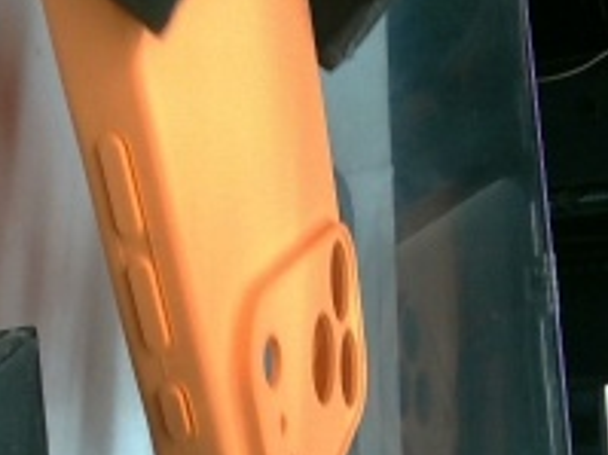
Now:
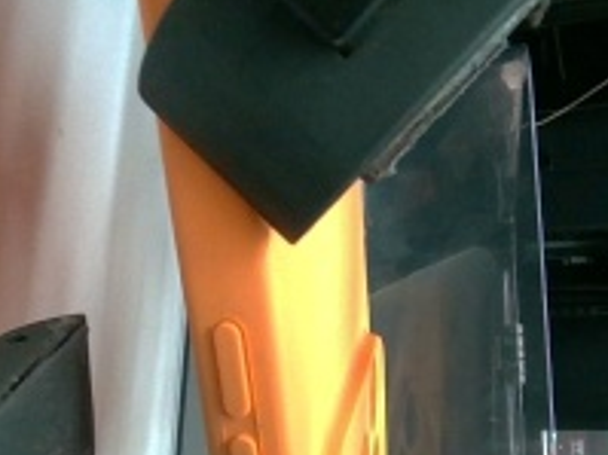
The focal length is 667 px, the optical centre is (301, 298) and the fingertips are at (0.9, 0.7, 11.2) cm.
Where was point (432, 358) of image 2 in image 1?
[442, 282]
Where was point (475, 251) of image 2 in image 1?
[500, 184]
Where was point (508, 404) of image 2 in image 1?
[541, 337]
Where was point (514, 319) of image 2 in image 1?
[545, 249]
